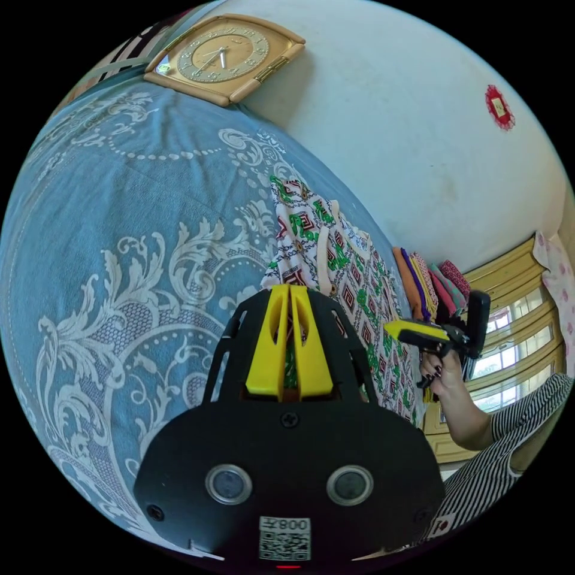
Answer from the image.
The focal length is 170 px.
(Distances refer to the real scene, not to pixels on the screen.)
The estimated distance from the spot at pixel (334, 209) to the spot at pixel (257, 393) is 0.568m.
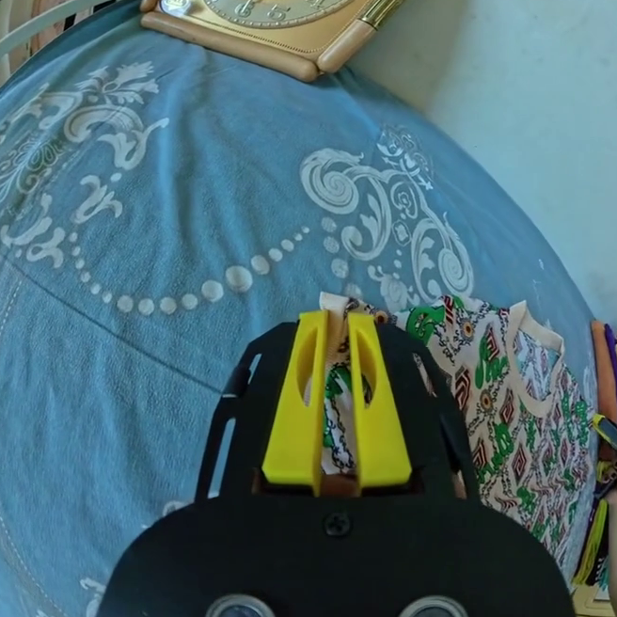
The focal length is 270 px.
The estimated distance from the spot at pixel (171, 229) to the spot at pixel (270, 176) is 0.133m.
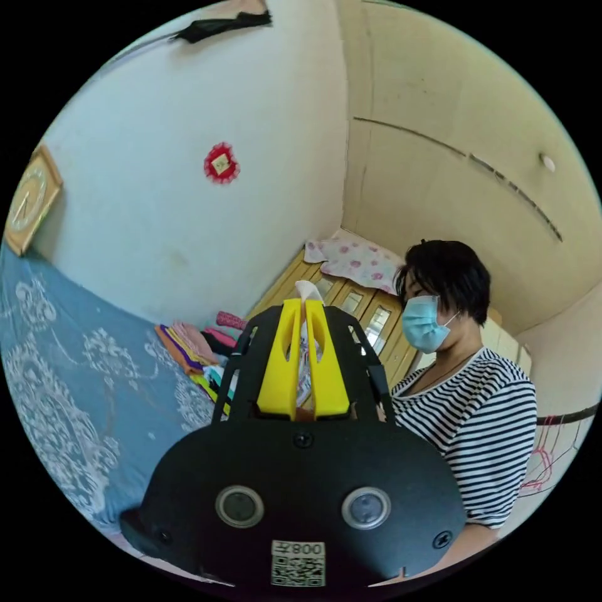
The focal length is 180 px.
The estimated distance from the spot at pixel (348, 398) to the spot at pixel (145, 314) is 1.750m.
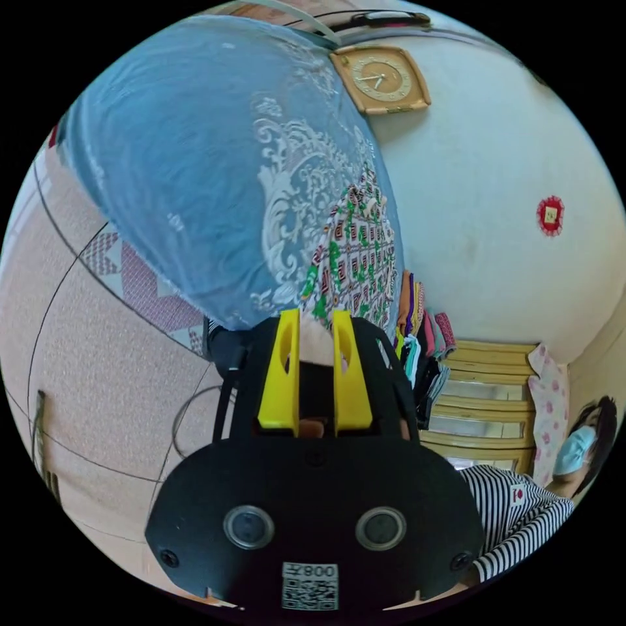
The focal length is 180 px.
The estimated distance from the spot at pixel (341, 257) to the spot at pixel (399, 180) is 1.126m.
